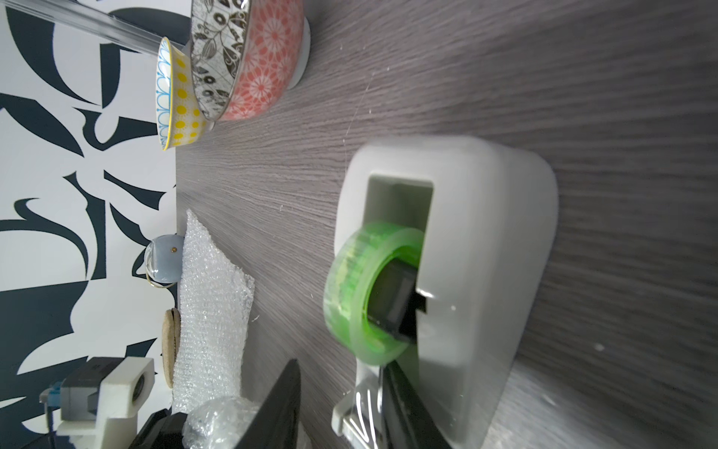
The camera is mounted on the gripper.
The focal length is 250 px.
From the end effector fingertips to the bowl @ x=183, y=124 it is 33 cm.
Distance from the claw tips to the bubble wrap @ x=215, y=286 is estimated at 30 cm.
